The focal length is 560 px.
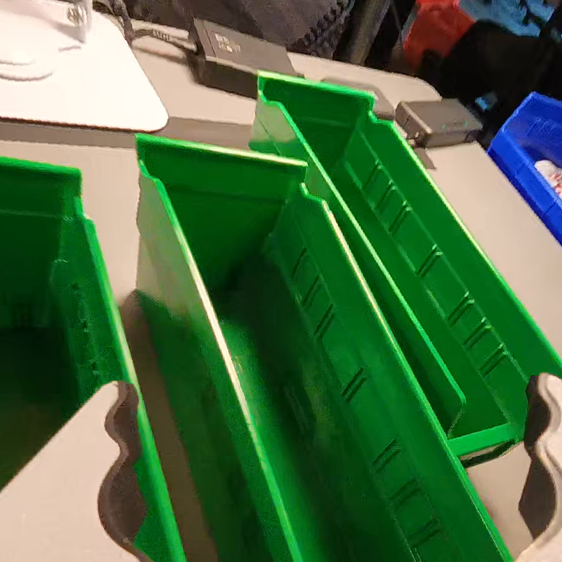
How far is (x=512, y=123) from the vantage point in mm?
842

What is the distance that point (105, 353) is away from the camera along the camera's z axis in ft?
0.81

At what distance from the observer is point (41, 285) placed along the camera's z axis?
1.081 feet

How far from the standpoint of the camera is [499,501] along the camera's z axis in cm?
37.4

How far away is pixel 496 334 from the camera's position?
1.242 feet

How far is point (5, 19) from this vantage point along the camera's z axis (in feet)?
1.79

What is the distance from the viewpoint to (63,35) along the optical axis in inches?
22.26

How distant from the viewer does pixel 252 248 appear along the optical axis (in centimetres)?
41.2
